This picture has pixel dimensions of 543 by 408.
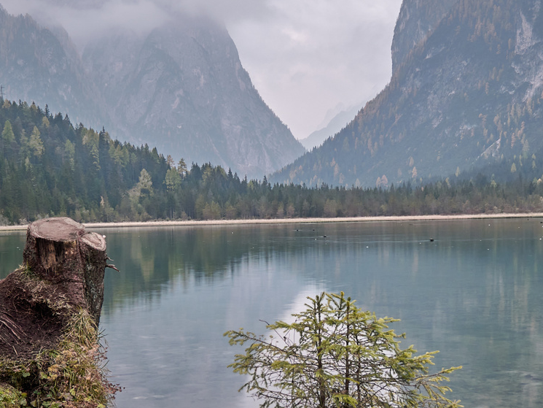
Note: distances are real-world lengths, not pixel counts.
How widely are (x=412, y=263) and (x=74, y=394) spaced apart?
4804 centimetres

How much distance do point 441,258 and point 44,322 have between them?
171ft

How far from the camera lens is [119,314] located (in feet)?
109

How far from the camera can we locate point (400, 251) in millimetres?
73566

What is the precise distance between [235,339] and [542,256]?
183 feet

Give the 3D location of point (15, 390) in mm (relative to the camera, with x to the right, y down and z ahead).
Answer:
(-5157, 3805, 13559)

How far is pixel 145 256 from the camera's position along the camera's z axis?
75.9 metres

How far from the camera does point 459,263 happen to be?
187 feet

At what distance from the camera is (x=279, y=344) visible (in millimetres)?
23497

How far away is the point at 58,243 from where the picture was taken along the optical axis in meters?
16.1

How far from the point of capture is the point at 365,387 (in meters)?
10.4

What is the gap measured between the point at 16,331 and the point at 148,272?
41.4 metres

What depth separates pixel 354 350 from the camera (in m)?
10.2

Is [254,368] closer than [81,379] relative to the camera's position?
Yes

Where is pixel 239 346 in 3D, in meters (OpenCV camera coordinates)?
(-1.18, 5.41, 24.86)

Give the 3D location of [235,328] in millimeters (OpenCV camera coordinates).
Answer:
(-1576, 5564, 29193)

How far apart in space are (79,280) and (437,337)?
1480 cm

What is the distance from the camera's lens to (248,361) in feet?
36.2

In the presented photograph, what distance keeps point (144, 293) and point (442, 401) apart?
32.8 m
